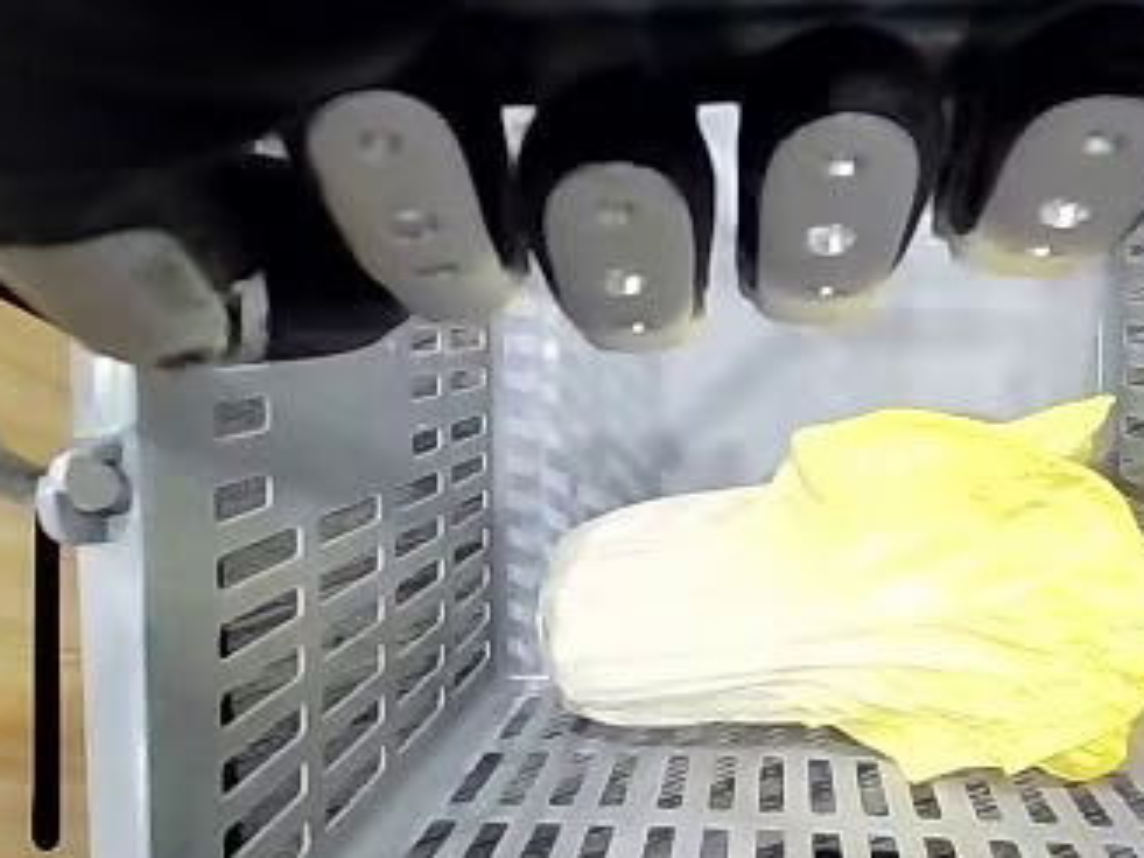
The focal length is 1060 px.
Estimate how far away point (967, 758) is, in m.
0.302
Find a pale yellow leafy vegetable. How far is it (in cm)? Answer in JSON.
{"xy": [876, 600], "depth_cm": 31.9}
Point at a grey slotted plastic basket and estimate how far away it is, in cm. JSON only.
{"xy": [320, 649], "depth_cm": 26.5}
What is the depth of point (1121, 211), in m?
0.088
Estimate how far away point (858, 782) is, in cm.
29.3
